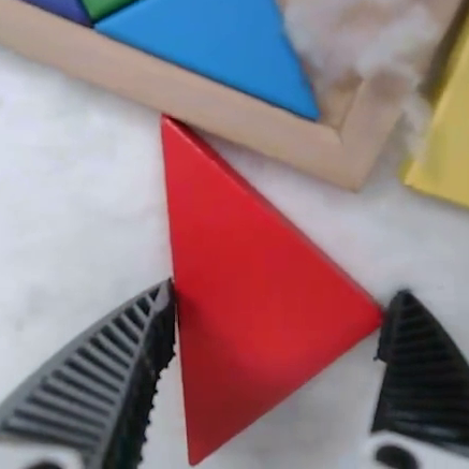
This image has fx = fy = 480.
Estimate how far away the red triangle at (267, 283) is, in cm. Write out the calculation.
Physical size ≈ 4.1 cm
Opposite edges: (177, 291), (348, 276)
Apparent size = √((348 - 177)² + (291 - 276)²) = 172 px
Distance from the camera = focal length · physical size / apparent size = 480 · 4.1 / 172 = 11.4 cm
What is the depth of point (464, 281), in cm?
11.4
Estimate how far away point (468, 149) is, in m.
0.095
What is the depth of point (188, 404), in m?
0.133
